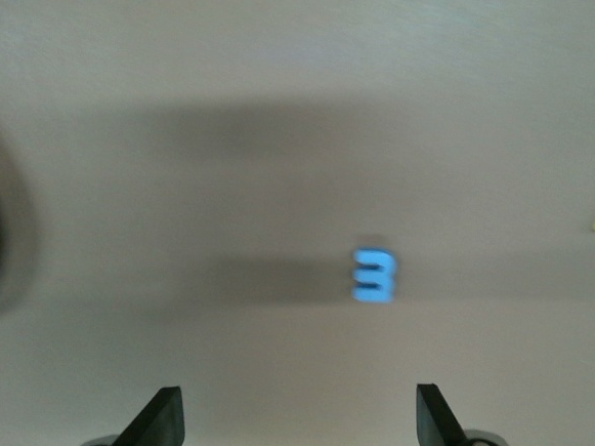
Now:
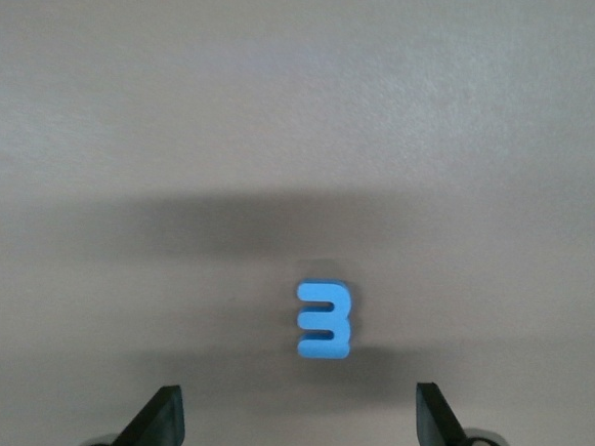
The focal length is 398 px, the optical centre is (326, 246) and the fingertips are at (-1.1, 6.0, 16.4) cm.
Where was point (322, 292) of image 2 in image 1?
[372, 257]
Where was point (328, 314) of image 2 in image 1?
[376, 272]
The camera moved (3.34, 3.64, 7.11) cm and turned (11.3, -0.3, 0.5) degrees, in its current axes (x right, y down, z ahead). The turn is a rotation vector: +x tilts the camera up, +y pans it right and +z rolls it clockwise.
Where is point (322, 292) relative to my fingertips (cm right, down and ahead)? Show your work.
Same point in image 1: (372, 257)
Lens distortion: small
With the camera's turn undone = (372, 257) rotated by (-11.3, 0.3, -0.5) degrees = (376, 337)
Shift in x = 376 - 322 = 54 px
Pixels from centre = 376 - 326 = 50 px
Depth = (focal length * move right - pixels from centre * move ahead) / shift = (398 * 3.34 - 50 * 7.11) / 54 = (1329.32 - 355.5) / 54 = 973.82 / 54 = 18.0 cm
Right of the camera = (x - centre x) * depth / focal length = (322 - 326) * 18.0 / 398 = -0.2 cm
Down from the camera = (y - centre y) * depth / focal length = (292 - 246) * 18.0 / 398 = 2.1 cm
Offset = (right, down, depth) - fingertips = (-0.2, 2.1, 18.0) - (-1.1, 6.0, 16.4) = (0.9, -3.9, 1.6) cm
If I closed now, would that point be between the fingertips? no
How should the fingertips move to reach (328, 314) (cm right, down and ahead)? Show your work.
Same point in image 1: (376, 272)
Lens distortion: small
With the camera's turn undone = (376, 272) rotated by (-11.3, 0.3, -0.5) degrees = (380, 352)
Shift in x = 380 - 328 = 52 px
Pixels from centre = 380 - 326 = 54 px
Depth = (focal length * move right - pixels from centre * move ahead) / shift = (398 * 3.34 - 54 * 7.11) / 52 = (1329.32 - 383.94) / 52 = 945.38 / 52 = 18.2 cm
Right of the camera = (x - centre x) * depth / focal length = (328 - 326) * 18.2 / 398 = 0.1 cm
Down from the camera = (y - centre y) * depth / focal length = (314 - 246) * 18.2 / 398 = 3.1 cm
Offset = (right, down, depth) - fingertips = (0.1, 3.1, 18.2) - (-1.1, 6.0, 16.4) = (1.2, -2.9, 1.8) cm
If I closed now, would that point be between the fingertips? no
